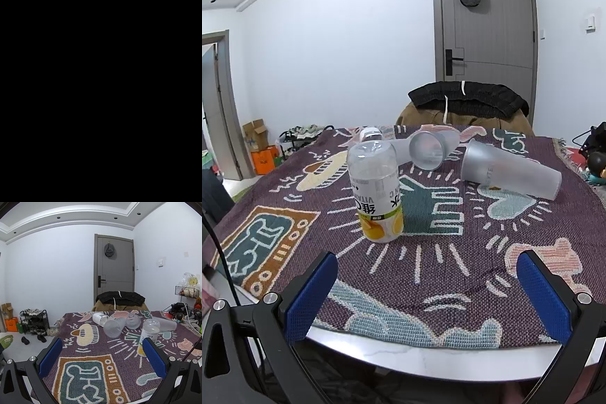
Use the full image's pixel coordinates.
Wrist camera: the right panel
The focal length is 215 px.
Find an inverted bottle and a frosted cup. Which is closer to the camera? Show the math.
Inverted bottle: pixel (376, 191), depth: about 24.5 cm
Frosted cup: pixel (510, 170), depth: about 36.4 cm
Comparison: 24.5 < 36.4
Closer to the camera: inverted bottle
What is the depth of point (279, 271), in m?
0.237
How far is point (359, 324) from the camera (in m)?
0.187
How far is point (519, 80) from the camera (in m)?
1.566
